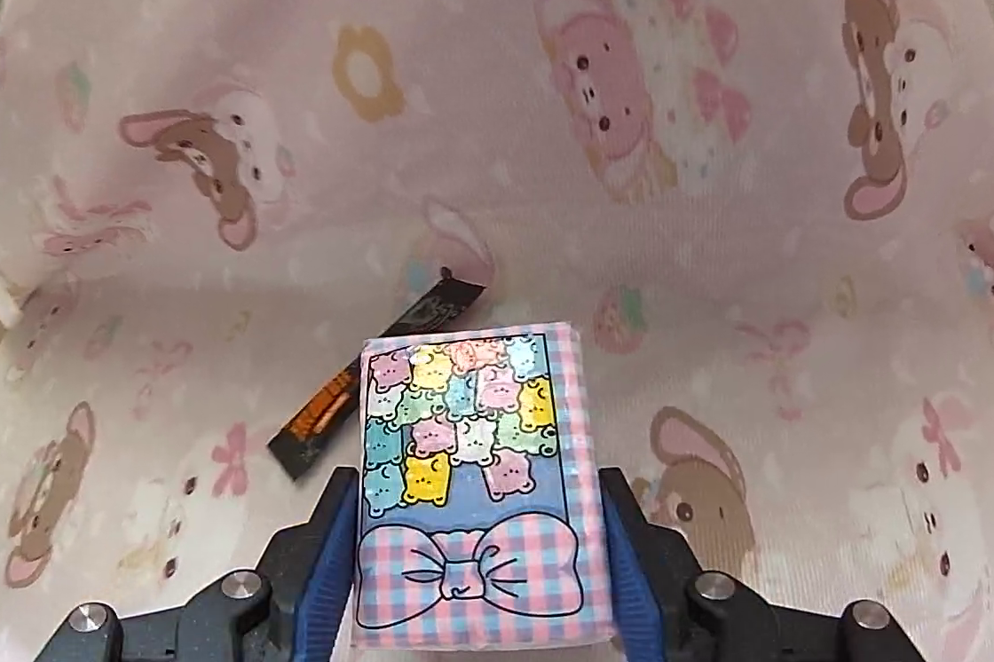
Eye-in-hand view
Q1. To grasp the patterned box, what opening width is needed?
A1. 4.8 cm

Q2. how far away is the patterned box from the camera in this shot
A2. 9.9 cm

